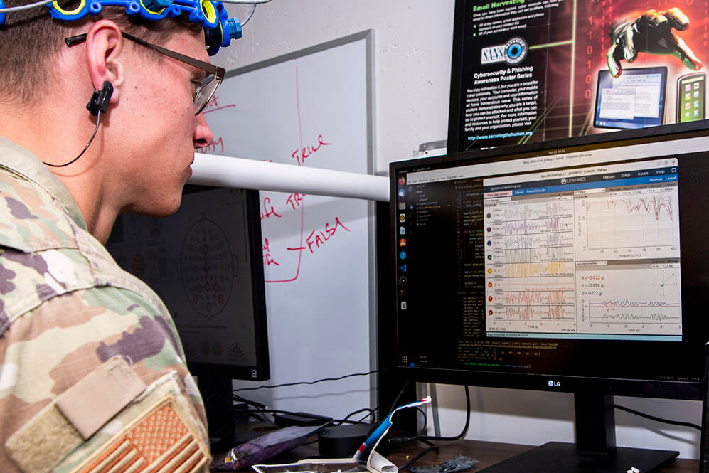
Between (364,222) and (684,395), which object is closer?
(684,395)

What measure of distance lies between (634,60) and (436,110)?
0.45 metres

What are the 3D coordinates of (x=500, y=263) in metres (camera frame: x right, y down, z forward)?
(0.24, 0.04, 1.13)

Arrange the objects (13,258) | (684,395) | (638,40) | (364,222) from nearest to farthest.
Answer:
(13,258)
(684,395)
(638,40)
(364,222)

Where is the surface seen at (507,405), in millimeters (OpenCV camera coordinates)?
(304, 335, 1336)

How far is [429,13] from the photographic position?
159cm

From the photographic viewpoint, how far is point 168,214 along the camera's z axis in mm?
819

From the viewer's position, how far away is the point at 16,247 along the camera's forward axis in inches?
18.9

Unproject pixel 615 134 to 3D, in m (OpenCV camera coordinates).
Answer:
(0.39, -0.15, 1.02)

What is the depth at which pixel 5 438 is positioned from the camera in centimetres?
42

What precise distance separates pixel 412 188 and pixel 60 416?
887 millimetres

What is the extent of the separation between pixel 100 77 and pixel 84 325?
0.31 m

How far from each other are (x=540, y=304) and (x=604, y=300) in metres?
0.11

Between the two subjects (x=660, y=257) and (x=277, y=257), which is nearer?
(x=660, y=257)

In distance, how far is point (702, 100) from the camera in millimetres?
1175

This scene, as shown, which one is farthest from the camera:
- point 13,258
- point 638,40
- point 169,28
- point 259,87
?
point 259,87

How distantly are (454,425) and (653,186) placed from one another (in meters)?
0.67

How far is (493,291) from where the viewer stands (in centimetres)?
113

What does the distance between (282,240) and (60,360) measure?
137 centimetres

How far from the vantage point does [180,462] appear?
1.52ft

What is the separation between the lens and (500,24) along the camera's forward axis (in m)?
1.44

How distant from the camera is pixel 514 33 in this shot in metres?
1.41

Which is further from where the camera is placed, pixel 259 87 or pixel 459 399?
pixel 259 87
